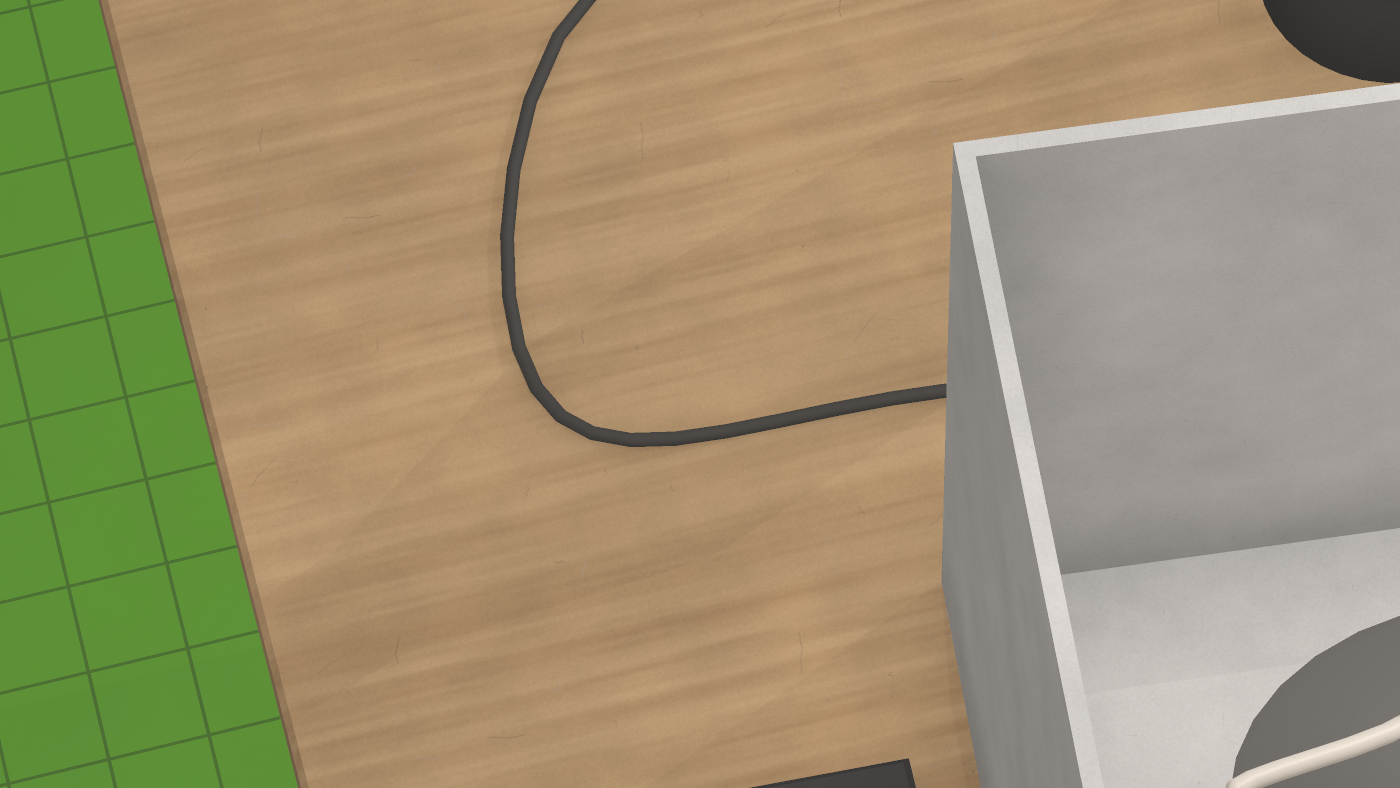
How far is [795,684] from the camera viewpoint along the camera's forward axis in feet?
5.05

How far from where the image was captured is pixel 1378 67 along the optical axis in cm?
163.1

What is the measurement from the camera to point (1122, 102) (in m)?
1.64

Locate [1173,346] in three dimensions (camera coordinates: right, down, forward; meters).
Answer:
(0.123, -0.012, 1.456)

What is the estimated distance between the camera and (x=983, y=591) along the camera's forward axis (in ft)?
4.73

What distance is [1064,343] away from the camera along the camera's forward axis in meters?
1.45

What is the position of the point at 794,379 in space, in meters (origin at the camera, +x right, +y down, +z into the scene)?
(0.027, -0.004, 1.590)

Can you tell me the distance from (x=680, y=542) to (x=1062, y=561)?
10.7 centimetres

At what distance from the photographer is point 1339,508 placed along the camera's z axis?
1.54 m

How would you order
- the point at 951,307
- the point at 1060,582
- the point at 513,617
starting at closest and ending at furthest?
the point at 1060,582, the point at 951,307, the point at 513,617

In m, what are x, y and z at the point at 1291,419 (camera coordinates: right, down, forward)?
(0.158, 0.007, 1.497)

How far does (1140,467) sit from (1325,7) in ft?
0.60

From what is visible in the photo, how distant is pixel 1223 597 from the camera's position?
1.55m

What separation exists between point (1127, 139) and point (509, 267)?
288 millimetres

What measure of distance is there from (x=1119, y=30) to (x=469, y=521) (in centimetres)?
24.9

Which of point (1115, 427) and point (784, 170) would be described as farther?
point (784, 170)

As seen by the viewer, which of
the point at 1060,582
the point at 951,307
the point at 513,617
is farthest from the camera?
the point at 513,617

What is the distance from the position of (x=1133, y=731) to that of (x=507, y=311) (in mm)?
221

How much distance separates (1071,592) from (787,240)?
0.465 feet

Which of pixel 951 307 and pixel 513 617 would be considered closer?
pixel 951 307

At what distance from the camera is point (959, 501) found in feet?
4.83

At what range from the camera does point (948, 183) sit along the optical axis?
5.325ft
